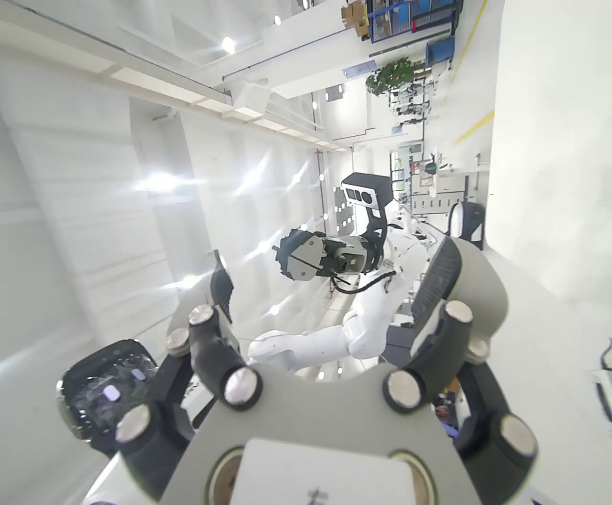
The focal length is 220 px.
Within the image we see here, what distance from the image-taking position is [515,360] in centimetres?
191.5

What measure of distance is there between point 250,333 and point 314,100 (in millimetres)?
7258

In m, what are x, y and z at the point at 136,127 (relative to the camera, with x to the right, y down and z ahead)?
(-3.366, -1.939, 3.820)

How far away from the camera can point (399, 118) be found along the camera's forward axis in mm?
6067

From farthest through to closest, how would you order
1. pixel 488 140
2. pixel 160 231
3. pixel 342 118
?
1. pixel 342 118
2. pixel 160 231
3. pixel 488 140

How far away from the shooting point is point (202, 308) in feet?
0.260

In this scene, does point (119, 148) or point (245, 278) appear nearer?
point (119, 148)

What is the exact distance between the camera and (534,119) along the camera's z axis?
0.370 metres

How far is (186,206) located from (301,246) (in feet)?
16.696

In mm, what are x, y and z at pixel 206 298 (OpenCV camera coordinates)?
(-48, 25, 86)

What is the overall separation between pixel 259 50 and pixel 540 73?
5992 millimetres

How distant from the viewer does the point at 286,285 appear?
648.5 centimetres

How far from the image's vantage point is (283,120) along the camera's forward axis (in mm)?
5905

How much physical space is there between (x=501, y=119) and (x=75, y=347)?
5.349 metres

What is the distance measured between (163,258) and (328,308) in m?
5.453

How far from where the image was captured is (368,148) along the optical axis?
6.896m

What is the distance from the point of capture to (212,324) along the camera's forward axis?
0.073m

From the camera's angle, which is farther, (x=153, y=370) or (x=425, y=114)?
(x=425, y=114)

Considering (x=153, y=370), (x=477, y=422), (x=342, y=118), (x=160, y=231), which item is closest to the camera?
(x=477, y=422)

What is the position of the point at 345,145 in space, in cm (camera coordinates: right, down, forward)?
(73.3, -308.0, 722.9)

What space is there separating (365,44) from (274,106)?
282.5 cm

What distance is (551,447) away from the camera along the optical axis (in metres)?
1.387

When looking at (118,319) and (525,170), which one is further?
(118,319)
